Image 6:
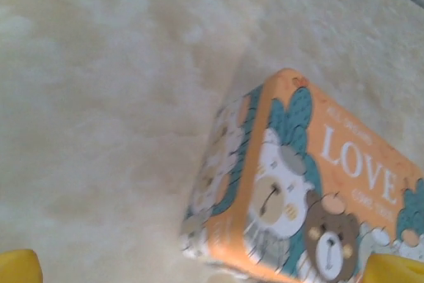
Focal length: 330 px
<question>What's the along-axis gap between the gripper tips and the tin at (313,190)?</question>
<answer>10 cm</answer>
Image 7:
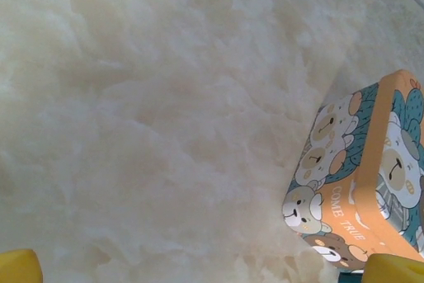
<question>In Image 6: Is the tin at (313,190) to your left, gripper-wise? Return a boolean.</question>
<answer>false</answer>
